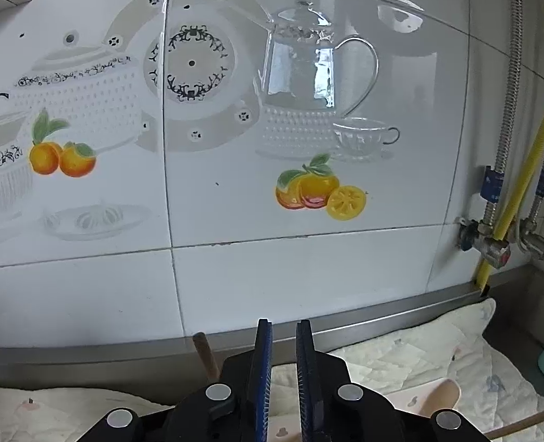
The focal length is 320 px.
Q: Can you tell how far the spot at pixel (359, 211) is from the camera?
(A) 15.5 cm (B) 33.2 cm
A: B
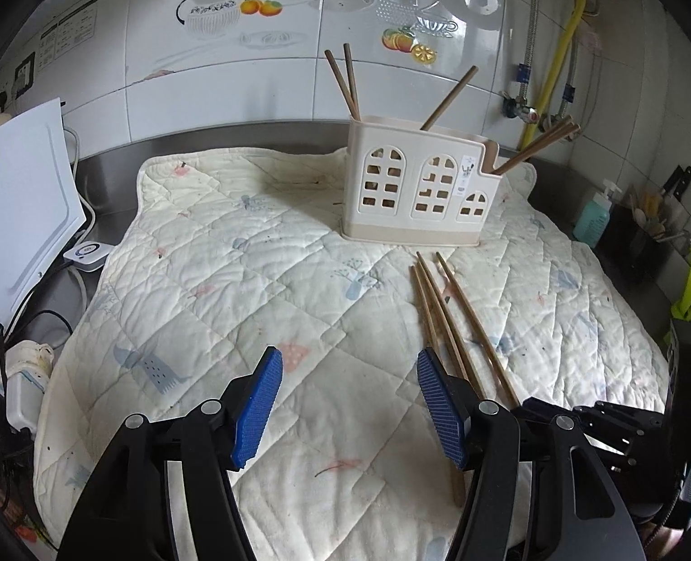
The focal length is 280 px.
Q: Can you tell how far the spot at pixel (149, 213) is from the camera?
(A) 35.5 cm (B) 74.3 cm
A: A
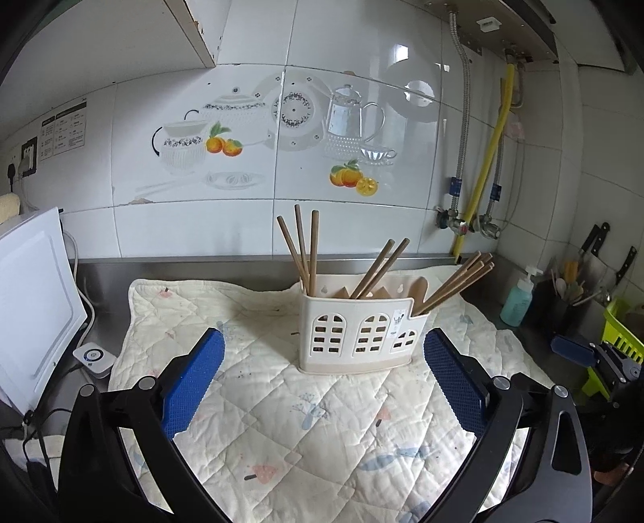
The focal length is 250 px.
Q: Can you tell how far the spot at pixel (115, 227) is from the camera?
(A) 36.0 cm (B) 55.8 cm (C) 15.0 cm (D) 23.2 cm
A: A
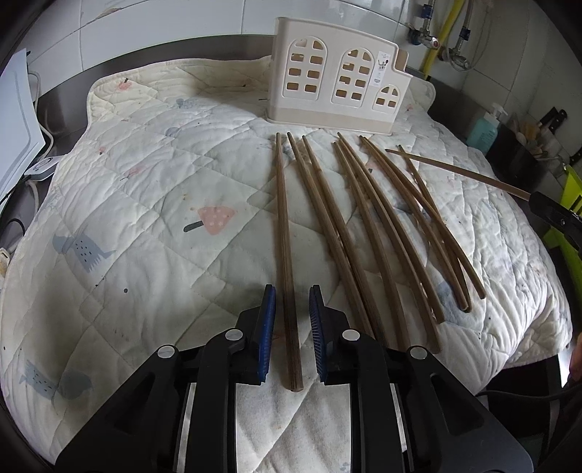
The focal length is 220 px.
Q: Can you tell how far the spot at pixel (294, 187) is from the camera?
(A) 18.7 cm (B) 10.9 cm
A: A
